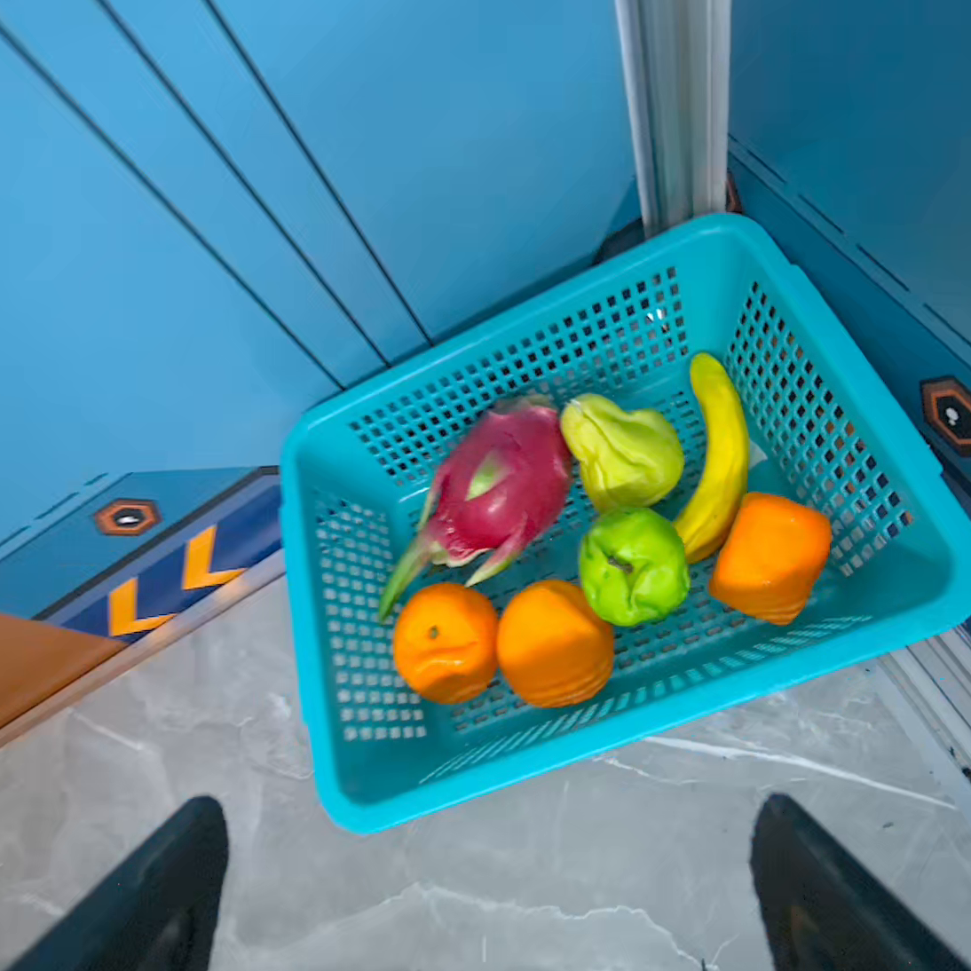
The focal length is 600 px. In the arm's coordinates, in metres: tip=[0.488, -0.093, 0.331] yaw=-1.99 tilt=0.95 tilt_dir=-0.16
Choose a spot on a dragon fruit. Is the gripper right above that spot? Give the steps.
Dragon fruit: at (503, 484)
Where the gripper would land: (652, 792)
Error right in the picture ≈ -0.067 m
Error up in the picture ≈ 0.170 m
Picture right, in the arm's axes = (cos(yaw), sin(yaw)) = (cos(-1.99), sin(-1.99)) = (-0.407, -0.913)
Picture up, in the arm's axes = (-sin(yaw), cos(yaw)) = (0.913, -0.407)
Move = error right * picture right + error up * picture up = -0.067 * (-0.407, -0.913) + 0.170 * (0.913, -0.407) = (0.182, -0.008) m
New position = tip + move = (0.488, -0.093) + (0.182, -0.008) = (0.670, -0.101) m
Distance to move = sqrt(0.182^2 + (-0.008)^2) = 0.182 m
Lined up (within 0.02 m)? 0.182 >= 0.02, so no
